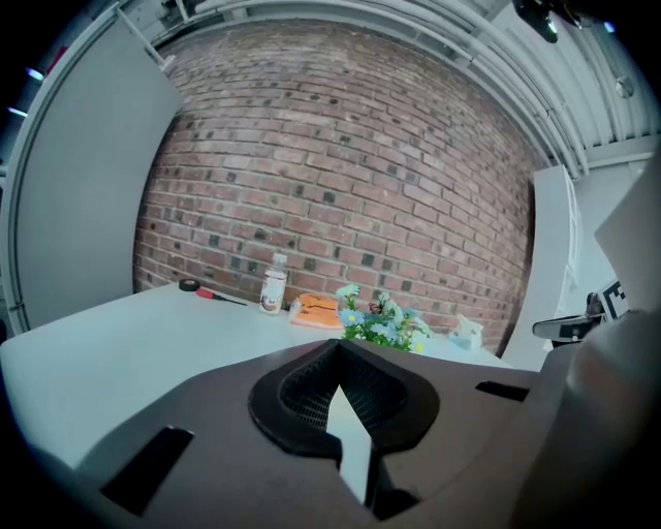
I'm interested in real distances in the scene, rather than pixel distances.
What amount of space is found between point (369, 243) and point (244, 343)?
46.6 cm

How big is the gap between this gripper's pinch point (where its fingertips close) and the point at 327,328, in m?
0.356

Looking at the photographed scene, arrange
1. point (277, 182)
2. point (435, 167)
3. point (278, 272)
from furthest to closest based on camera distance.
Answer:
point (435, 167), point (277, 182), point (278, 272)

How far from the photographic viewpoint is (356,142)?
0.485 m

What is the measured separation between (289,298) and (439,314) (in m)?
0.633

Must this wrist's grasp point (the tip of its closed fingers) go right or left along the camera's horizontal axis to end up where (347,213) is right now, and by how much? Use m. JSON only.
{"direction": "right", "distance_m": 0.039}

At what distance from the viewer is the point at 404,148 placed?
502mm

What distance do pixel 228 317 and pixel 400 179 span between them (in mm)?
714

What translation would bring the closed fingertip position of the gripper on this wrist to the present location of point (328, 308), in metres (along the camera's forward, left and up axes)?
(0.340, 0.021, -0.079)

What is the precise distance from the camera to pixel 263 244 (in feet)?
1.629

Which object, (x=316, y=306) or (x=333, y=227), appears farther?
(x=333, y=227)

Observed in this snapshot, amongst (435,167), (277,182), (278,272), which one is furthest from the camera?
(435,167)

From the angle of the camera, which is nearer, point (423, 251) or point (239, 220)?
point (239, 220)

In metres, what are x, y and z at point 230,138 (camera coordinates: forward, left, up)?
(0.435, 0.390, 0.474)

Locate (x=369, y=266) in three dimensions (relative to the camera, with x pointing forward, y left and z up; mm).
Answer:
(541, -126, -9)

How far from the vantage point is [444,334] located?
562mm

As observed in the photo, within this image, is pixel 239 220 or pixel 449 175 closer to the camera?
pixel 239 220

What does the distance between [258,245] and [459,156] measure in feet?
3.108

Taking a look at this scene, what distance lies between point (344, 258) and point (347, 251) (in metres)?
0.027

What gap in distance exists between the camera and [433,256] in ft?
1.846

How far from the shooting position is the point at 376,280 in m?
0.549

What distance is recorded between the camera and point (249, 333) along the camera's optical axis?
0.323m

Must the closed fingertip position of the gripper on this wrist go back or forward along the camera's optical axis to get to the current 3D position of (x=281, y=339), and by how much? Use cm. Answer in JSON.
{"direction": "forward", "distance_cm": 23.0}

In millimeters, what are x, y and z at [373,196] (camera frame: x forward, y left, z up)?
(514, -140, 234)

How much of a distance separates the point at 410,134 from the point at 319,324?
79.7cm

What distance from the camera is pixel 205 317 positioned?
0.311 m

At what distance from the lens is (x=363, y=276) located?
1.780 ft
